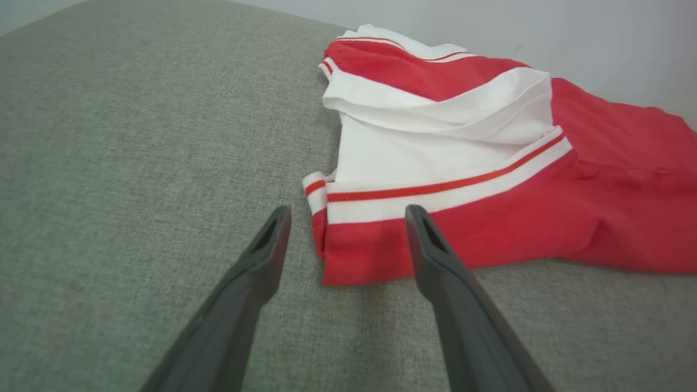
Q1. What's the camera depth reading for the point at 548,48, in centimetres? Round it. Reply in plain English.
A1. That's 50 cm.

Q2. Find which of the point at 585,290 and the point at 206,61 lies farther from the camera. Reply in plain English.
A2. My answer is the point at 206,61.

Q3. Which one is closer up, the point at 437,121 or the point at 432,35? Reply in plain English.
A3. It's the point at 437,121.

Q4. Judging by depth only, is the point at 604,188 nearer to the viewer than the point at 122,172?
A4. no

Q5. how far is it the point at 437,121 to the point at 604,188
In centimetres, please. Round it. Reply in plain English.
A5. I'd say 13 cm.

